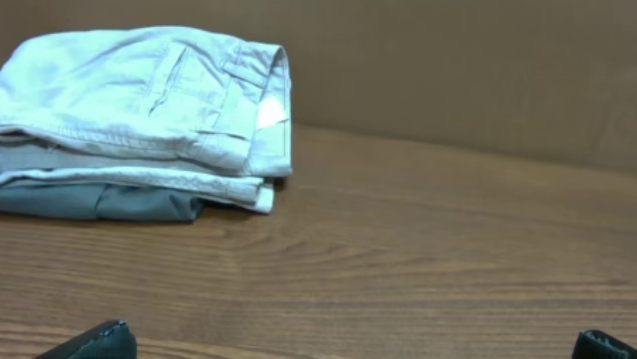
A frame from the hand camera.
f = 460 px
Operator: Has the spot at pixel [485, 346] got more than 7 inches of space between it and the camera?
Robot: Yes.
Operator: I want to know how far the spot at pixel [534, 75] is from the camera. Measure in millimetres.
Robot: 577 millimetres.
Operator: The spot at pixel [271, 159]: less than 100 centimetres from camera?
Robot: Yes.
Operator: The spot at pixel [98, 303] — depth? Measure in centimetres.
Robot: 31.8 centimetres.
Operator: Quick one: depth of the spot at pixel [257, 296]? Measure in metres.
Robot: 0.340 metres.
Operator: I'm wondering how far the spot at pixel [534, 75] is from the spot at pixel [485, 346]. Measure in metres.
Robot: 0.399 metres.
